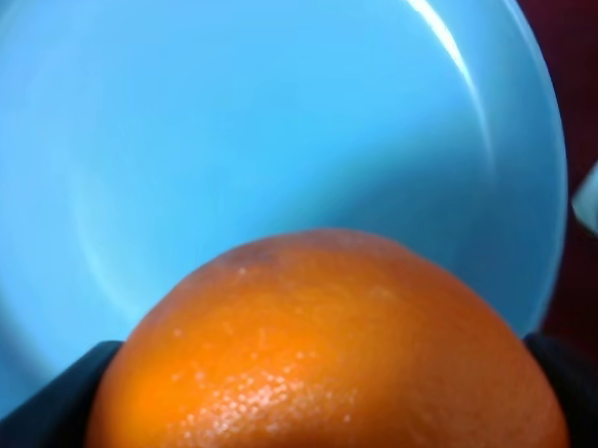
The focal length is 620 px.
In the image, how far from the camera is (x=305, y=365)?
0.252 feet

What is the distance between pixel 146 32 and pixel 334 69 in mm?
68

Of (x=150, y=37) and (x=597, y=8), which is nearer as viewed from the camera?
(x=150, y=37)

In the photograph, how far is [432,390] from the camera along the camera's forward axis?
0.08 metres

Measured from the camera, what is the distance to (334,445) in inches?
2.89

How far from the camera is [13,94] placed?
21.2 cm

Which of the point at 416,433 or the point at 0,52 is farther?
the point at 0,52

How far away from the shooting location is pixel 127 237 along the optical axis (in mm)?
219

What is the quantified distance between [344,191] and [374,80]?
0.04 m

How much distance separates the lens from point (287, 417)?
7.4 centimetres

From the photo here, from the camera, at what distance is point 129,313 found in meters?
0.22

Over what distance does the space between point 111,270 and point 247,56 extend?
0.294 ft

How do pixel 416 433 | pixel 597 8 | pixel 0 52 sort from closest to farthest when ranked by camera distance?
pixel 416 433
pixel 0 52
pixel 597 8

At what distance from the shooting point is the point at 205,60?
0.22 m

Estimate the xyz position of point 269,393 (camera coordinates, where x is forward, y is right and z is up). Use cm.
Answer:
(7.6, -0.4, -2.1)

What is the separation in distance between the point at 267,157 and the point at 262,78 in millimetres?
28

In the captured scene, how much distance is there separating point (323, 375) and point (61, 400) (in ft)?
0.13

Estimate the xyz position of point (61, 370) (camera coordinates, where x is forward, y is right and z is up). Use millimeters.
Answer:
(209, -79, -49)

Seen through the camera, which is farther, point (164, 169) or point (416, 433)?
point (164, 169)

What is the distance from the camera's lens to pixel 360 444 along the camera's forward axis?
0.07 metres

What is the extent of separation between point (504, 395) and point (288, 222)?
0.485 ft

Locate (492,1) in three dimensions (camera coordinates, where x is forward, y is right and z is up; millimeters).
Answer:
(213, 66, 76)

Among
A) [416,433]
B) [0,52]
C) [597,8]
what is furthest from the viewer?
[597,8]
